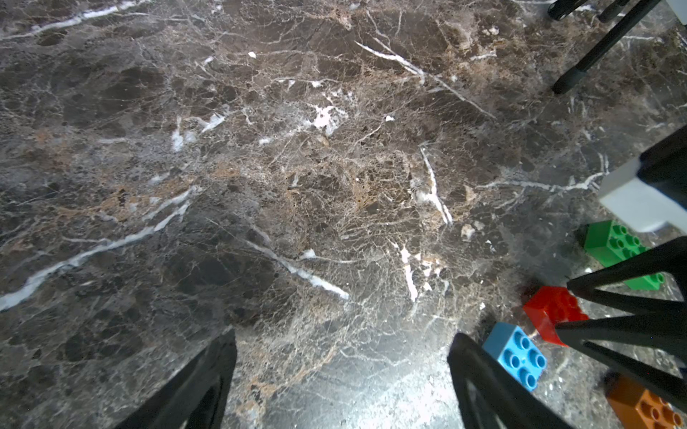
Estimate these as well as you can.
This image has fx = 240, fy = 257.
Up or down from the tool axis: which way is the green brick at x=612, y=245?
Down.
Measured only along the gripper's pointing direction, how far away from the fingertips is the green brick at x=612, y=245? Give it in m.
0.126 m.
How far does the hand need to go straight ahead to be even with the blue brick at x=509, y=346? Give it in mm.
53 mm.
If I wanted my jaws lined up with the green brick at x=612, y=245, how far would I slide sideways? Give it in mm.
260 mm right.
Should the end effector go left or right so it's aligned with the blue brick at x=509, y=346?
Right.
